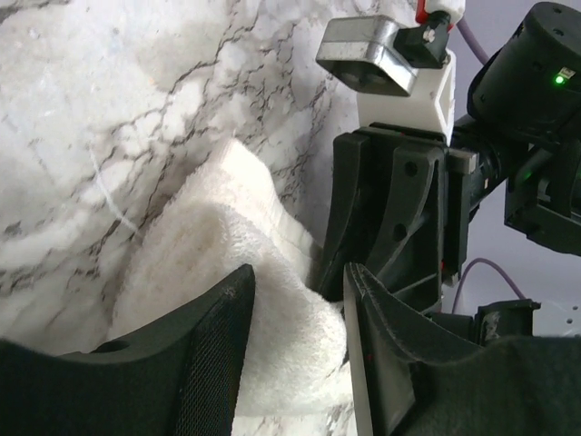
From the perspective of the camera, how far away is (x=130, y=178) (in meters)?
0.155

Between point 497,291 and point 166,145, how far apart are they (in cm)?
78.3

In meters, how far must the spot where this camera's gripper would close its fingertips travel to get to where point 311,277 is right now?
0.087

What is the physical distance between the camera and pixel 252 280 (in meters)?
0.144

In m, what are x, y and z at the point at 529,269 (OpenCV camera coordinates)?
(0.457, 0.098, 0.717)

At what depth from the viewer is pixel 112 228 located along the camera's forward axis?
148mm

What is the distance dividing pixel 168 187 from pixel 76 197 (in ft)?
0.129

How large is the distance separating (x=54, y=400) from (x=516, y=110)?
0.259 meters

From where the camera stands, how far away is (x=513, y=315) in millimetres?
442

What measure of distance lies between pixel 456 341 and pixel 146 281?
0.111 m

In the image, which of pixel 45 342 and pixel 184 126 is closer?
pixel 45 342

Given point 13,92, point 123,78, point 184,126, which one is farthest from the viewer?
point 184,126

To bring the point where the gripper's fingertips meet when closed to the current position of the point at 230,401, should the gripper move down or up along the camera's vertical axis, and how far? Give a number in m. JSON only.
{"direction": "down", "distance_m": 0.030}

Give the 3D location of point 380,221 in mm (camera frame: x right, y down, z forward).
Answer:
(53, 2, 226)

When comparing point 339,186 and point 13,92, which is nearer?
point 13,92

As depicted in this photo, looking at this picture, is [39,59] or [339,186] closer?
[39,59]

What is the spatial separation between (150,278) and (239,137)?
9.2 cm

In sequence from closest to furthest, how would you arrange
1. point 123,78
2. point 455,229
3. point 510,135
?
point 123,78 < point 455,229 < point 510,135

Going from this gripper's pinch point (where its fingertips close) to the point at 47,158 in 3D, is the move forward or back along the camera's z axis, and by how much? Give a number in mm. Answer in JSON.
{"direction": "back", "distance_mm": 19}

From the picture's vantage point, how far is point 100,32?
0.474ft

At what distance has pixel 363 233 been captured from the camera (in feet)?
0.751

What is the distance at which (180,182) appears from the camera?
175mm

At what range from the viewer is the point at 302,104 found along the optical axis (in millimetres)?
263

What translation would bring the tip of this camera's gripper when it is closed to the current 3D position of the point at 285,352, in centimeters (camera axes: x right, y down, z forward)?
(-0.5, 3.5, 1.2)

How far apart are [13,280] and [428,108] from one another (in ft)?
0.617

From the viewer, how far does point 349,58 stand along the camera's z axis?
0.607ft

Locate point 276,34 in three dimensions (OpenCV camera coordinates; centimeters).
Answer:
(-0.8, -10.9, 23.7)
